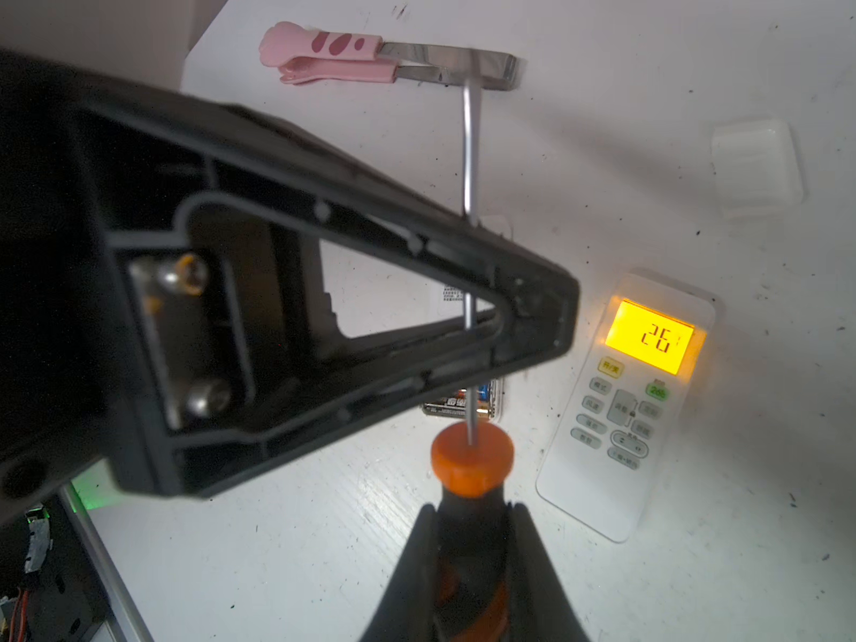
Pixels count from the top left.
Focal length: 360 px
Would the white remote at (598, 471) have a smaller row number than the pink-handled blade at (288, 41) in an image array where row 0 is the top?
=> no
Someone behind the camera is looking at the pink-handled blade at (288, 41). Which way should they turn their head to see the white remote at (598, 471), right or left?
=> right
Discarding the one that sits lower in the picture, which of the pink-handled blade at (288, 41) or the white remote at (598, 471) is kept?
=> the pink-handled blade
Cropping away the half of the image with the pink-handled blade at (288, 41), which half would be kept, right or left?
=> right
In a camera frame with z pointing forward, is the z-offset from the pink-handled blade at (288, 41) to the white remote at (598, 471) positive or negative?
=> negative
